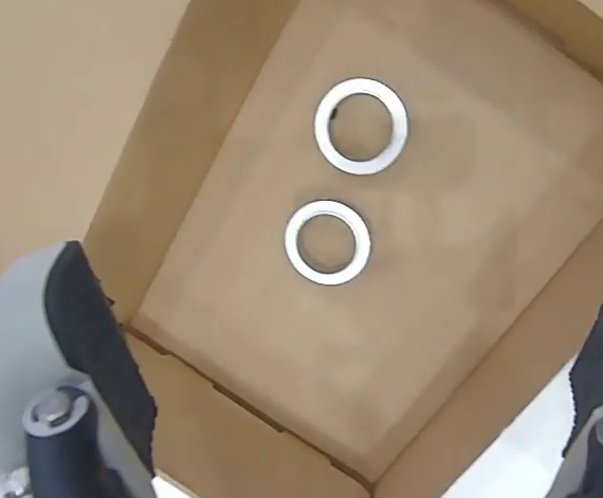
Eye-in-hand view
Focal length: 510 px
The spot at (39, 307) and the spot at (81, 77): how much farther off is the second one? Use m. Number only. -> 0.177
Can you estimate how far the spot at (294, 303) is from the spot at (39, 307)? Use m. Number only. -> 0.232
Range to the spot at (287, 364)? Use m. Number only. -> 0.330
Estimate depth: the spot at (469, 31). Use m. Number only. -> 0.252
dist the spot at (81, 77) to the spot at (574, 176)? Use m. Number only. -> 0.262
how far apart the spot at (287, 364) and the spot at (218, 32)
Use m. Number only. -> 0.199
